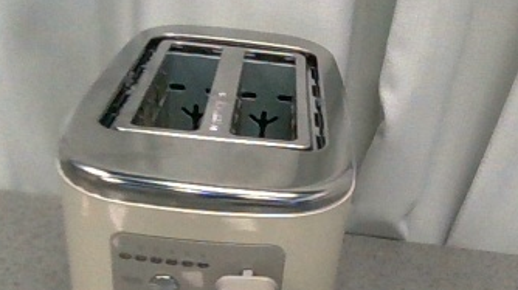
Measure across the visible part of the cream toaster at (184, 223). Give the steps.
Actual size ≈ 14.1 cm
Opposite edges: (65, 227), (345, 219)
Size in pixels = √((345 - 65)² + (227 - 219)²) = 280 px
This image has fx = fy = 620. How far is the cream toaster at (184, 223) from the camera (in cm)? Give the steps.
Depth = focal length · actual size / size in pixels = 620 · 14.1 / 280 = 31.2 cm
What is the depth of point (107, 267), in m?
0.308
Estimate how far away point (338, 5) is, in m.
0.493
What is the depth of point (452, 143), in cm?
55.1
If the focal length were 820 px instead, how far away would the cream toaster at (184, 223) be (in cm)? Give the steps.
Depth = focal length · actual size / size in pixels = 820 · 14.1 / 280 = 41.3 cm
